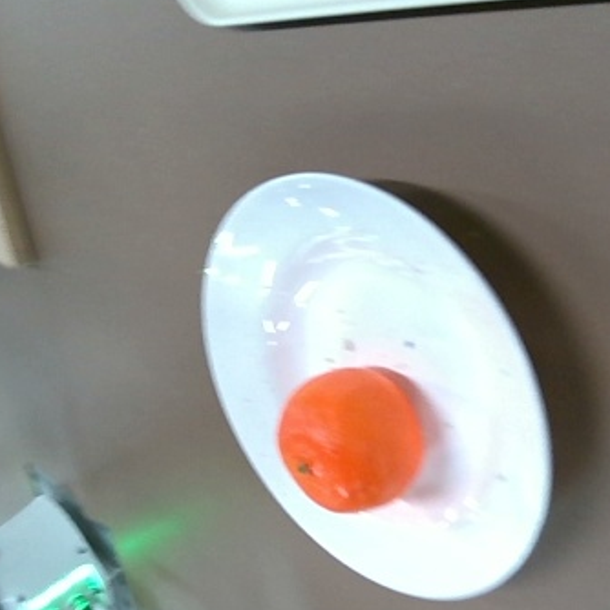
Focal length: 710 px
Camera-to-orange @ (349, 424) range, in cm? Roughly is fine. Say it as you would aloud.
Thirty-two centimetres

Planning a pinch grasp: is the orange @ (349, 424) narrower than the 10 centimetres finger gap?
Yes

